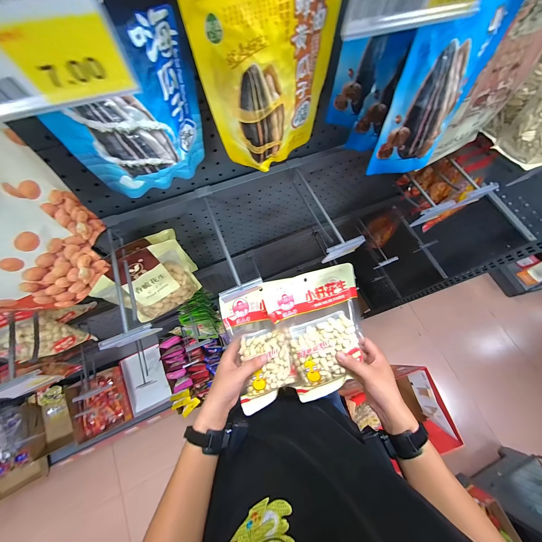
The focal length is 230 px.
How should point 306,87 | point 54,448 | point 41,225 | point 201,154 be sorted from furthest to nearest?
1. point 54,448
2. point 201,154
3. point 306,87
4. point 41,225

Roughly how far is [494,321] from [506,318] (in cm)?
6.5

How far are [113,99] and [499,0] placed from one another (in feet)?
1.135

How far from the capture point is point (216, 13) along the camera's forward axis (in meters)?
0.174

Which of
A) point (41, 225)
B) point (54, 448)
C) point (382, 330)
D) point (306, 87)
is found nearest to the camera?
point (41, 225)

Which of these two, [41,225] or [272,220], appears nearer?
[41,225]

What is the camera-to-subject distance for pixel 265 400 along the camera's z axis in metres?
0.471

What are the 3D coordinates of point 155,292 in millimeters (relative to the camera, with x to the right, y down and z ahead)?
(-225, 41, 448)

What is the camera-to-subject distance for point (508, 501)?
1.095m

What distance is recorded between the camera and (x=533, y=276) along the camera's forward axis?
1.443 m

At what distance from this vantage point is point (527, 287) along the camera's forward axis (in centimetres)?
147.4

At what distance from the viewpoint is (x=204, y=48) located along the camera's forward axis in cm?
19.1

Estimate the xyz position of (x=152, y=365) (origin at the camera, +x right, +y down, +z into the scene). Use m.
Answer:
(-0.627, 0.496, 1.213)

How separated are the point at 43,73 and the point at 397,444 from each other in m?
0.553

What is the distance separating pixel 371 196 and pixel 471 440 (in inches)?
60.08

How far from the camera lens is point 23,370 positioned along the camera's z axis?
0.598 m

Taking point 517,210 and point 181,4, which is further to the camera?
point 517,210

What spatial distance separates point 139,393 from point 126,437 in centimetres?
23.2

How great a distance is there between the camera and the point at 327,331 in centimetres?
45.5

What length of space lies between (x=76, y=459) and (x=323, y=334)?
4.855 ft

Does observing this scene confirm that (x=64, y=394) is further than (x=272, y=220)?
Yes

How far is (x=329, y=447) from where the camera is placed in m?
0.357

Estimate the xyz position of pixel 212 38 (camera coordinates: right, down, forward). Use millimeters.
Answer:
(-48, -189, 187)
